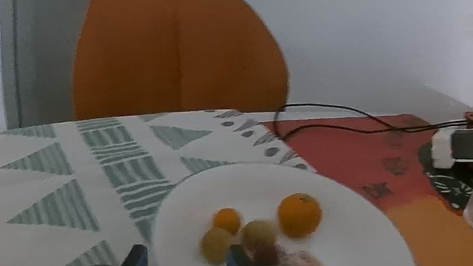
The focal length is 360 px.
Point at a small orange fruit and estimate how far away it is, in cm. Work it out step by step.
Position in the image: (300, 212)
Opposite edges: (291, 194), (307, 235)
Span in pixels = √((307 - 291)² + (235 - 194)²) = 44 px
Physical span ≈ 3.8 cm
Depth = focal length × physical span / span in pixels = 360 × 3.8 / 44 = 31.1 cm
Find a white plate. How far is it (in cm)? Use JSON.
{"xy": [356, 238], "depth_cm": 28.6}
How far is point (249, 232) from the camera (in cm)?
27.5
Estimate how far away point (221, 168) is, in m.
0.32
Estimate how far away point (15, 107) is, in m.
1.52
